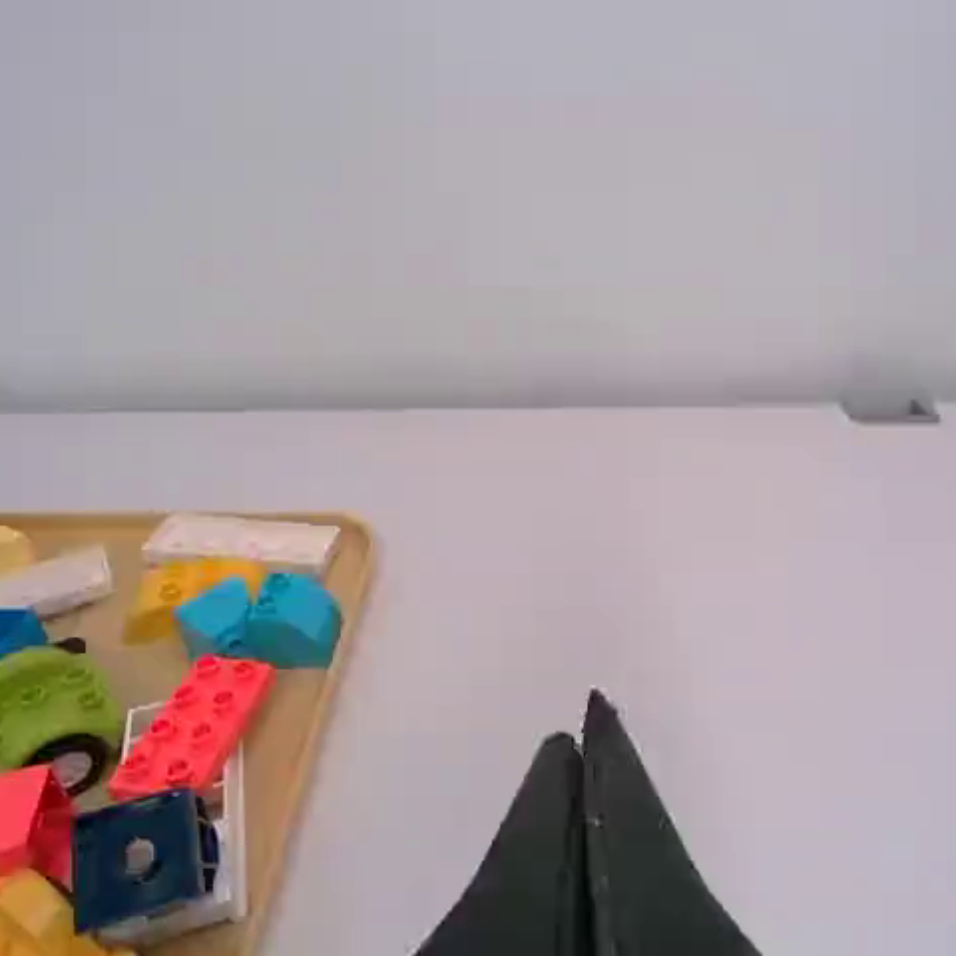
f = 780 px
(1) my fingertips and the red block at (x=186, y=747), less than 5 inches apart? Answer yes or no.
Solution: no
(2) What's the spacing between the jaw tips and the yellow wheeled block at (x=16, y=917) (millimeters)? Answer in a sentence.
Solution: Measured from the fingertips, the yellow wheeled block at (x=16, y=917) is 237 millimeters away.
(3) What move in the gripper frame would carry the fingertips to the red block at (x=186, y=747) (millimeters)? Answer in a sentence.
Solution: Measured from the fingertips in the tool frame, the red block at (x=186, y=747) lies 145 millimeters to the left, 138 millimeters down and 142 millimeters forward.
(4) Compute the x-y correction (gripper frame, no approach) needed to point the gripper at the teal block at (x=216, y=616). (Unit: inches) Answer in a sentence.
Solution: The alignment correction needed for the teal block at (x=216, y=616) in the tool frame is 6.2 inches to the left and 4.9 inches down.
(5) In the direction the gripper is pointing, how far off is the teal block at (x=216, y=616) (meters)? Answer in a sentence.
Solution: The forward offset of the teal block at (x=216, y=616) from the gripper's fingertips along the gripper's axis is 0.204 meters.
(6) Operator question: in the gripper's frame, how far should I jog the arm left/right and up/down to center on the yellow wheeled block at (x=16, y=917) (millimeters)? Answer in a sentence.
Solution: The in-plane displacement from the gripper axis to the yellow wheeled block at (x=16, y=917) amounts to 169 millimeters to the left and 145 millimeters down.
